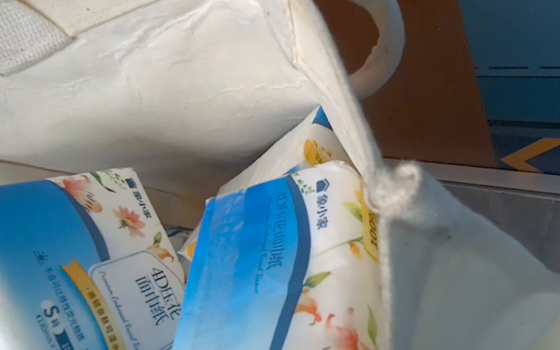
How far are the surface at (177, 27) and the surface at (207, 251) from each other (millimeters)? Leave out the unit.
105
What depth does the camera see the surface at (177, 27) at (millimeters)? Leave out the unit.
222
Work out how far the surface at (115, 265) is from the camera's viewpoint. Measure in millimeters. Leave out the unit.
229
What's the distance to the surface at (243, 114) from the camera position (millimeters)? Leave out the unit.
272
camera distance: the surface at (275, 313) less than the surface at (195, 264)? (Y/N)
Y
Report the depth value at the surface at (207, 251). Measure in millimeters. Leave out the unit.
166
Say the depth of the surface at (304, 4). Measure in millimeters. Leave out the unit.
130
